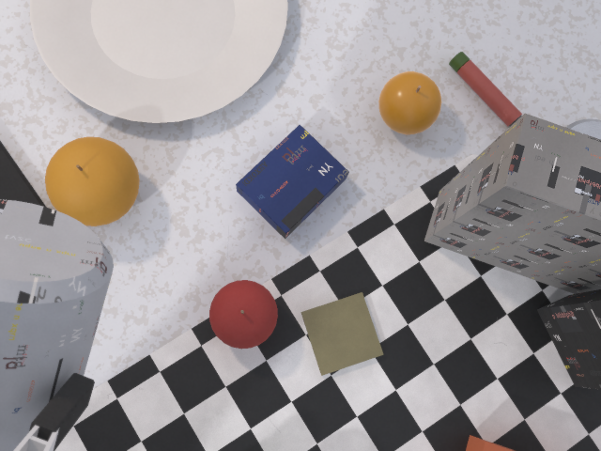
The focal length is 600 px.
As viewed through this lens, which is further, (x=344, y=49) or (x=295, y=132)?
(x=344, y=49)

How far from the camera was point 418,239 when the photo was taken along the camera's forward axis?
0.589 m

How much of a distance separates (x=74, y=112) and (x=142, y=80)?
7.3 cm

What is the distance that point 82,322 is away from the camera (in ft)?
0.831

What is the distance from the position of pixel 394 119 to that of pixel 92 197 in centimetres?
28.4

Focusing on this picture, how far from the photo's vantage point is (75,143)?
0.523 meters

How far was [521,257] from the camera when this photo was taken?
53.1cm

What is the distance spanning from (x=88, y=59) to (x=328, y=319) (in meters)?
0.347

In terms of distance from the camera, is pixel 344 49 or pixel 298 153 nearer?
pixel 298 153

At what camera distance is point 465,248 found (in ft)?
1.849

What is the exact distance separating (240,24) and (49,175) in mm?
246

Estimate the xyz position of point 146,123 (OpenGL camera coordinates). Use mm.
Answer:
(-152, 101, -598)

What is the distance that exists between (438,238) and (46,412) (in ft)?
1.316

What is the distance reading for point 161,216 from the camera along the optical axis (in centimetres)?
58.0

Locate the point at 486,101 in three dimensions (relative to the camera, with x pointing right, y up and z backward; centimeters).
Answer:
(18.9, 12.6, -61.3)

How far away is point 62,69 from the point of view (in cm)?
58.4

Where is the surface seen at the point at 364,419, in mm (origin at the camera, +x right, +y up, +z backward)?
(59, -177, -552)

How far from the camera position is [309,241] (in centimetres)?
58.4

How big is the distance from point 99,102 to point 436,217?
339mm

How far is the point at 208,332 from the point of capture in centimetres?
55.9
